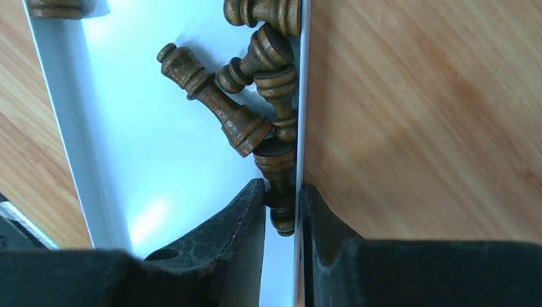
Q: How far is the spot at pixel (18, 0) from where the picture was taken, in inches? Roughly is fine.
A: About 7 inches.
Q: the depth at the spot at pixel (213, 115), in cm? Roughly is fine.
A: 14 centimetres, roughly.
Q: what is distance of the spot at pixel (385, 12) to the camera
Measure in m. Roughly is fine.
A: Approximately 0.11 metres.
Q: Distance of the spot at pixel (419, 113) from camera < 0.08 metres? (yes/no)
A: No.
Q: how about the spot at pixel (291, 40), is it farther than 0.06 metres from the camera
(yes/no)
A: Yes.
